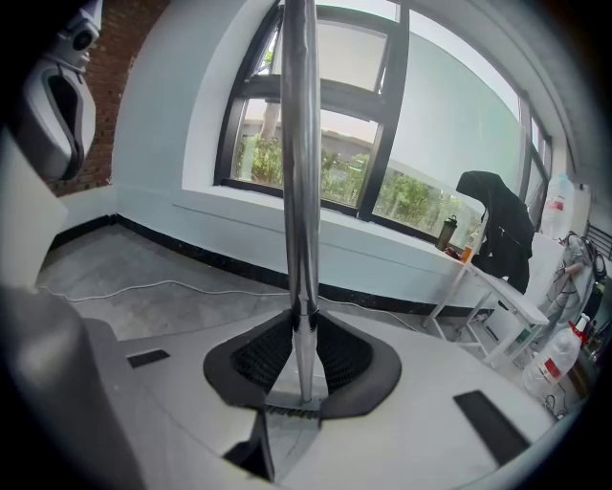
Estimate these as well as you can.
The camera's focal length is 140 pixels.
[request] How much more depth does the spot at pixel (333, 129) have than the spot at pixel (204, 212) (inches)? Answer in a sentence.
[reply] Depth-wise, the spot at pixel (333, 129) exceeds the spot at pixel (204, 212) by 5.4 inches.
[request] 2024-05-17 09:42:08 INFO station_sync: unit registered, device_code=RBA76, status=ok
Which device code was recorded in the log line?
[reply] Device code RBA76
[request] is the spot at pixel (365, 126) further away than 61 inches from cam
Return a boolean.
[reply] false
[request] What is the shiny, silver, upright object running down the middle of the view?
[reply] It is a metal pole.
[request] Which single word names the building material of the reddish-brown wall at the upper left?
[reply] Brick
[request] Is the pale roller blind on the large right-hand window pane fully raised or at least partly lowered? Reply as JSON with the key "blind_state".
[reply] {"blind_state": "partly lowered"}
[request] Let me know whether the handle near (298, 144) is farther from the camera than 4 inches. Return a boolean.
[reply] false
